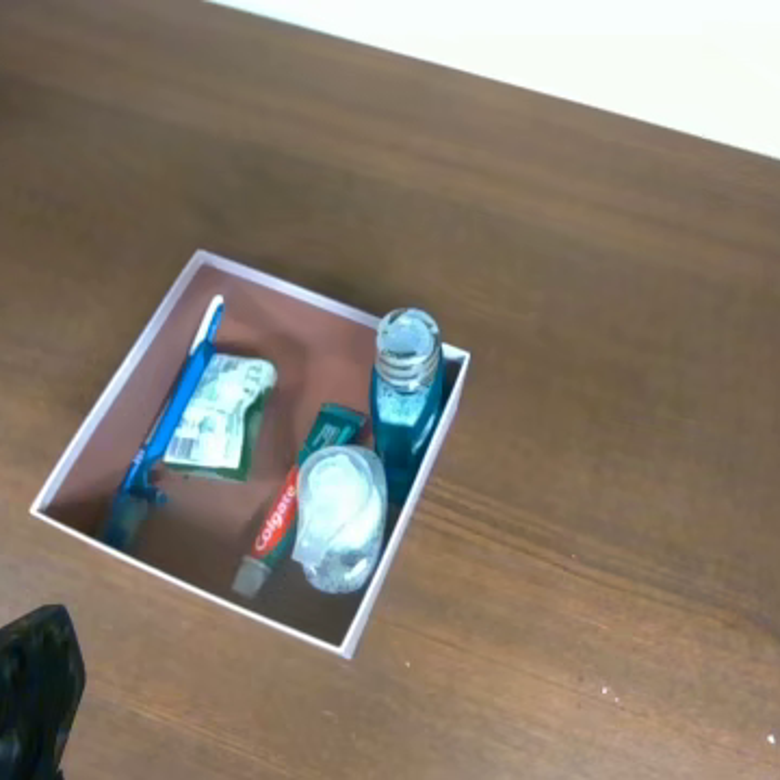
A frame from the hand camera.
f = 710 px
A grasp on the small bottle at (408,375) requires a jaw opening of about 3.9 cm.
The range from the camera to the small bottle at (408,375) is 35.4 cm.
